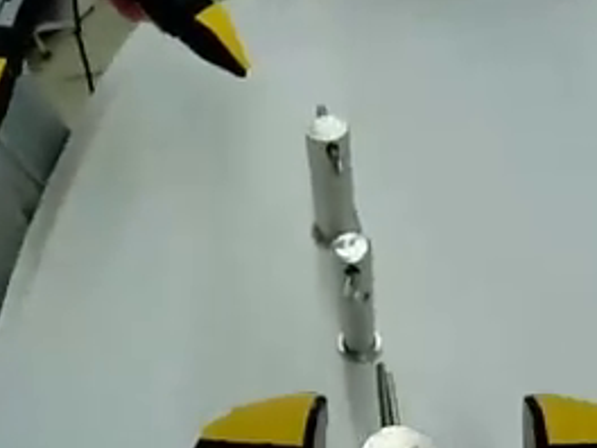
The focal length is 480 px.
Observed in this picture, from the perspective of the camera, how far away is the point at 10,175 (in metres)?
0.313

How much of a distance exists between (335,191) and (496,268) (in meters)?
0.086

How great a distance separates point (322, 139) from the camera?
7.87 inches

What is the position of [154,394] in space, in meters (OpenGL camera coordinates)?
(-0.065, -0.074, -0.196)

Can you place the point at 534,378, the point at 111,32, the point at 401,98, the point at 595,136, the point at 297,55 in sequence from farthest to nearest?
the point at 111,32 > the point at 297,55 > the point at 401,98 > the point at 595,136 > the point at 534,378

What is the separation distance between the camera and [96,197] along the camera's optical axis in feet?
0.977

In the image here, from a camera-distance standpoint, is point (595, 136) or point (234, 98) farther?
point (234, 98)

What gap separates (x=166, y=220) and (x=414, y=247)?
141 mm

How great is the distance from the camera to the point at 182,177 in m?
0.300

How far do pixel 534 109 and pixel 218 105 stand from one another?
238 mm

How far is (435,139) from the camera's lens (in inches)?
11.68

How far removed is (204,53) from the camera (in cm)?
27.3

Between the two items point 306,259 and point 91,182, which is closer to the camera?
point 306,259

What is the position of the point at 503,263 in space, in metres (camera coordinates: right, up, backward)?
(0.099, -0.021, -0.219)

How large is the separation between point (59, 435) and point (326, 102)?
0.907 ft

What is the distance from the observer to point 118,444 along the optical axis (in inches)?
7.06

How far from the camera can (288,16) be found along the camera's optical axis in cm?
48.4

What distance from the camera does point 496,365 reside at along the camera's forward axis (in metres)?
0.182

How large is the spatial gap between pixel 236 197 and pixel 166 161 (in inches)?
2.77

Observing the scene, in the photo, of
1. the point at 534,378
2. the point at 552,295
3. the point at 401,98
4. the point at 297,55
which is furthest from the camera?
the point at 297,55

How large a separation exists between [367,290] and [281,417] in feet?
0.229

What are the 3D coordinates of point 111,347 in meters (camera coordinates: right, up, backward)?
(-0.092, -0.059, -0.215)

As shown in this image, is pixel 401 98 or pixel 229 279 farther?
pixel 401 98
